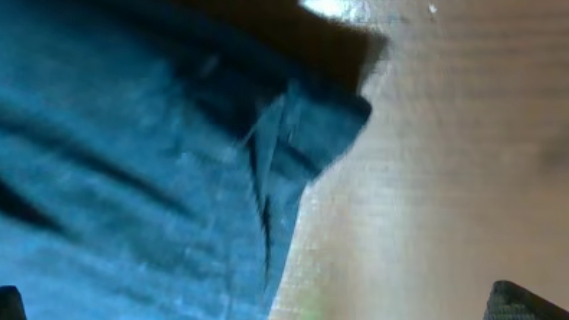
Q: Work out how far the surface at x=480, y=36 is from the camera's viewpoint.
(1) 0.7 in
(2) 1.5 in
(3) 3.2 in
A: (3)
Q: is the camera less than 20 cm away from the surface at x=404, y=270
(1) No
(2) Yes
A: (2)
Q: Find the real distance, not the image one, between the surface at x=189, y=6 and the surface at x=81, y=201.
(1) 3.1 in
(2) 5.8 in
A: (1)
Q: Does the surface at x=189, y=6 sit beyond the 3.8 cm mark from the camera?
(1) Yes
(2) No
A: (1)
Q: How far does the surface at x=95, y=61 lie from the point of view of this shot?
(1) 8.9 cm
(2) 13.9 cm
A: (1)
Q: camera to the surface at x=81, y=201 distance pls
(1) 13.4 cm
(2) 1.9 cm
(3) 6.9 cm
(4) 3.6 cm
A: (1)
